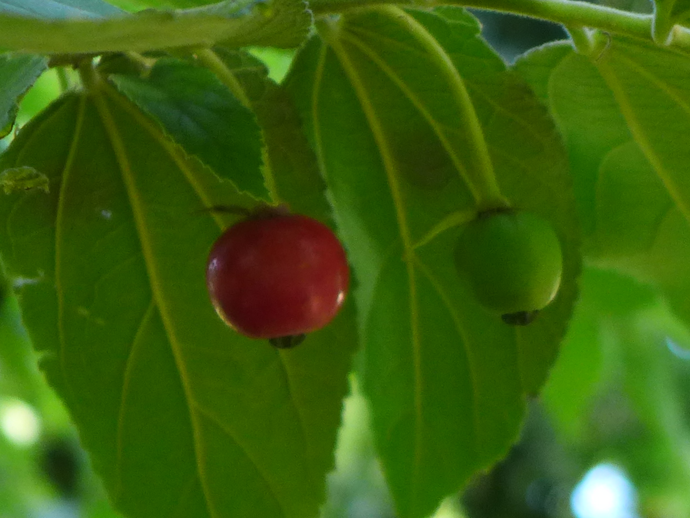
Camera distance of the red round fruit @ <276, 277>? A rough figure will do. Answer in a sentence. I'd estimate 23 cm.
